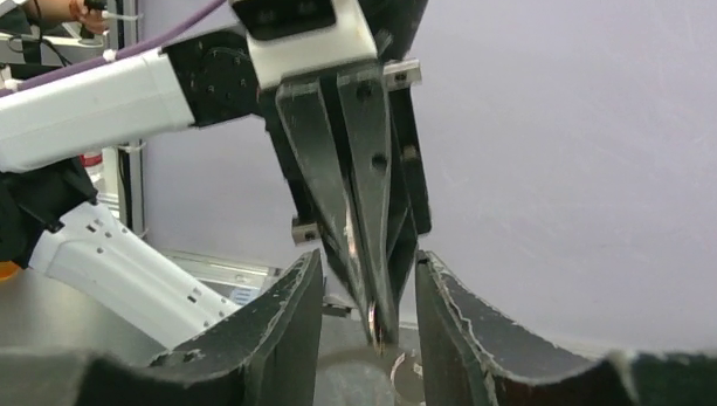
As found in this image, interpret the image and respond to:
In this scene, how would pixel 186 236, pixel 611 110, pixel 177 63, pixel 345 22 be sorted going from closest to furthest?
pixel 345 22, pixel 177 63, pixel 611 110, pixel 186 236

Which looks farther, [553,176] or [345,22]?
[553,176]

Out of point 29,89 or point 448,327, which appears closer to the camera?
point 448,327

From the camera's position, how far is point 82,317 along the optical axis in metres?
0.647

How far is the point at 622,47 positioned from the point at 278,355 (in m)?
0.677

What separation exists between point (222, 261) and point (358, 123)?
0.617 metres

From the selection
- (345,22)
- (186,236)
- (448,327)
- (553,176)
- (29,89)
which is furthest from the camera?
(186,236)

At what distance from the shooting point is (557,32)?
0.618 metres

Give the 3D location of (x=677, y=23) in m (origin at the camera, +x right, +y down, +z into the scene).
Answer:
(0.391, -0.219, 0.603)

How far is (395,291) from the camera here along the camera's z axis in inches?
9.51

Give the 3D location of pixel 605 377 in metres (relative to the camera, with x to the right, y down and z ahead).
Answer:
(0.017, 0.012, 0.035)

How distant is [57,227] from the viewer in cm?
41.4

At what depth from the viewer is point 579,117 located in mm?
664

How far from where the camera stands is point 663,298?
0.783m

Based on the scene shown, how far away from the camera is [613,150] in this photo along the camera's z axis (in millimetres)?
680

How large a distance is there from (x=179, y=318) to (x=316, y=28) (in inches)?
11.98

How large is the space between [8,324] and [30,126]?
1.217ft

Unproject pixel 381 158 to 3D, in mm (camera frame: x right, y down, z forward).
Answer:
(11, -20, 232)

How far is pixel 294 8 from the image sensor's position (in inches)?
8.54

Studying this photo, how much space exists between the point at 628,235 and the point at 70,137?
2.357 feet

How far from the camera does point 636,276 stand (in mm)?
768

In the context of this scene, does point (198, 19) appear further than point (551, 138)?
No

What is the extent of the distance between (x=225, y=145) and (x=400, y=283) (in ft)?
1.717
